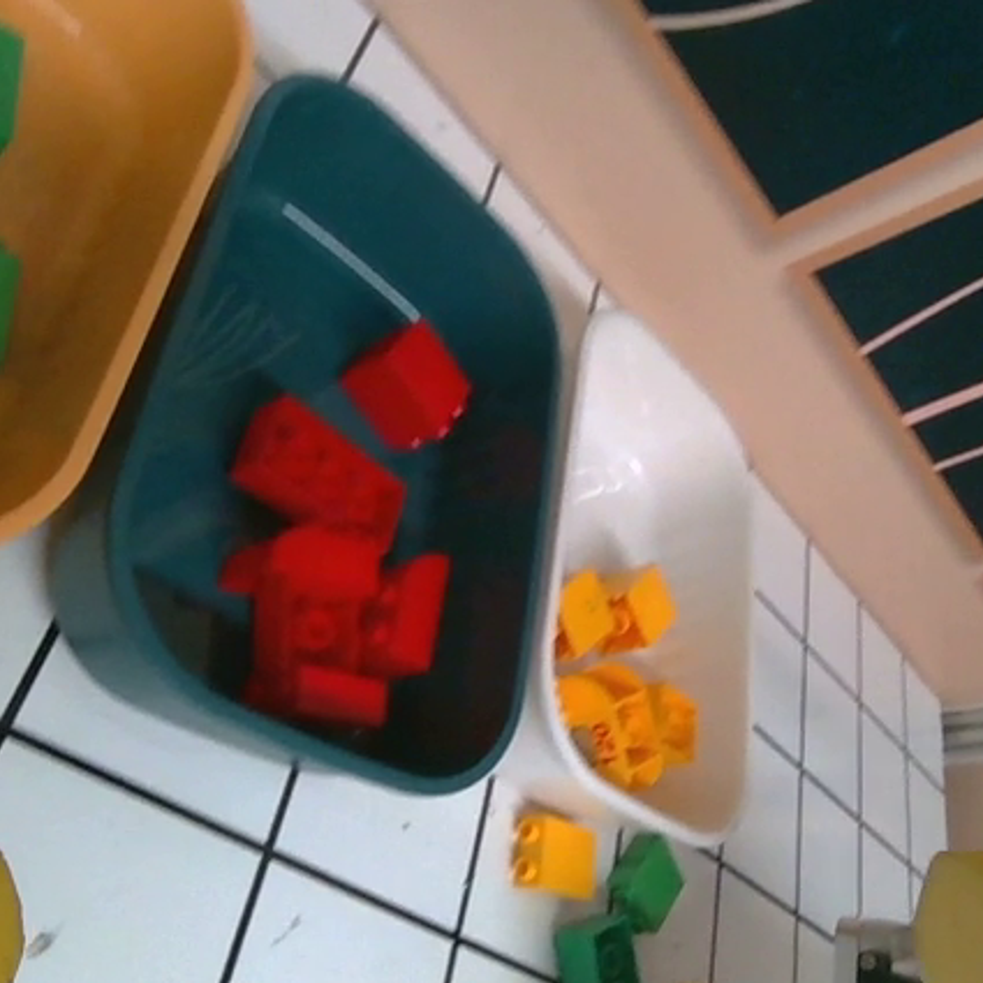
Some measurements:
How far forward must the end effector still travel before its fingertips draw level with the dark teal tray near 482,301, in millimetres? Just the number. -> 349
